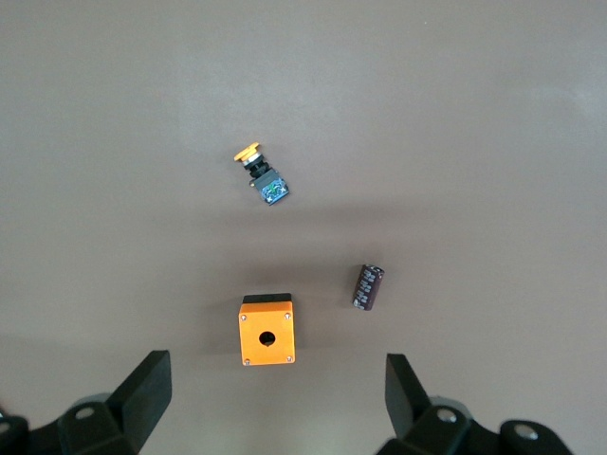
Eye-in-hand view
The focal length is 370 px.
**Question:** How far should the orange box at (266, 315) move left/right, up/down and forward/back, in the camera's frame, to reach where the dark cylinder at (372, 275) is?
A. left: 147 millimeters, down: 50 millimeters and forward: 32 millimeters
B. left: 147 millimeters, up: 50 millimeters and forward: 32 millimeters
C. right: 147 millimeters, up: 50 millimeters and forward: 32 millimeters
D. right: 147 millimeters, down: 50 millimeters and forward: 32 millimeters
**Answer:** C

**Question:** From what you can see, is the orange box at (266, 315) too wide to fit between fingers opened to 33 millimeters?
A. Yes
B. No
**Answer:** A

